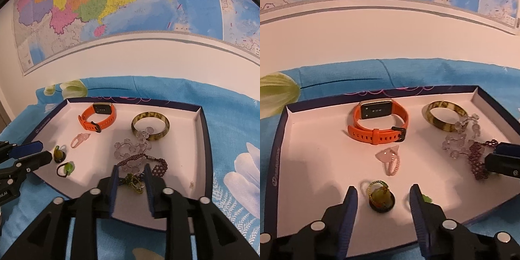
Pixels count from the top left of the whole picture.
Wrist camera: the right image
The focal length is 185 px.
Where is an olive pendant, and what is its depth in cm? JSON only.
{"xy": [381, 200], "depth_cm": 14.5}
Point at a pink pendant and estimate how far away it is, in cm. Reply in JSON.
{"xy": [388, 156], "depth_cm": 19.0}
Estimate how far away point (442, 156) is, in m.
0.196
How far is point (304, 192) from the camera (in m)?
0.155
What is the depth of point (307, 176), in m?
0.168
